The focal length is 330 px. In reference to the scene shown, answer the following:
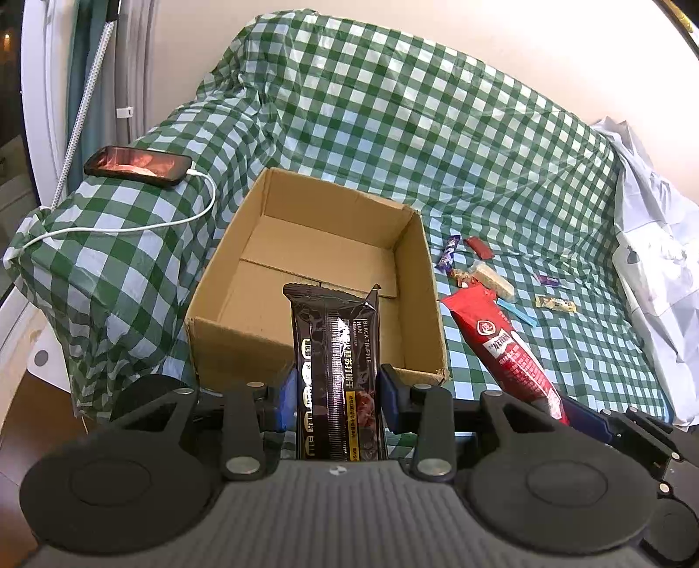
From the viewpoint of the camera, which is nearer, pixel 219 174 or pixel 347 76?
pixel 219 174

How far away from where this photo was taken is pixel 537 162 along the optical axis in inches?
29.08

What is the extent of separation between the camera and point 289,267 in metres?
0.501

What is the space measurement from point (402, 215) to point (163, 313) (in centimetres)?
40.8

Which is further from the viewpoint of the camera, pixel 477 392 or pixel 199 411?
pixel 477 392

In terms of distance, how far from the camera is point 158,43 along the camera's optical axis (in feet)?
2.228

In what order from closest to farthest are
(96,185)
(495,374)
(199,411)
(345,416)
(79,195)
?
(199,411), (345,416), (495,374), (79,195), (96,185)

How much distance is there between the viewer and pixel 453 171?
76.1 centimetres

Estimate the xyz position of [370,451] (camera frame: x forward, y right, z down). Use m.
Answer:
(0.126, 0.013, 0.068)

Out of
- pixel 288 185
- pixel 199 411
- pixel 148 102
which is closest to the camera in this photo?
pixel 199 411

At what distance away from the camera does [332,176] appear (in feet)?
2.513

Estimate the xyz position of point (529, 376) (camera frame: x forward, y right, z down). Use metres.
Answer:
(0.153, 0.104, 0.047)

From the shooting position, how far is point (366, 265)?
55.6cm

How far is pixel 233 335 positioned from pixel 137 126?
3.086 ft

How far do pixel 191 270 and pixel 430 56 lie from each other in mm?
719

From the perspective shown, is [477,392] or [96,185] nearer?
[96,185]

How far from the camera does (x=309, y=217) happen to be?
56.9 centimetres

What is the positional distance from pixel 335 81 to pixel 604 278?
1.062 metres

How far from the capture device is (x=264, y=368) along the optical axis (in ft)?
1.049

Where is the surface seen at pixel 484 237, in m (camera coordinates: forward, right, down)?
(0.787, 0.380, -0.143)

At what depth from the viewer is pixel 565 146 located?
0.710m

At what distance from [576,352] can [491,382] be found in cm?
31.9

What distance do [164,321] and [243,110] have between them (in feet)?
1.658
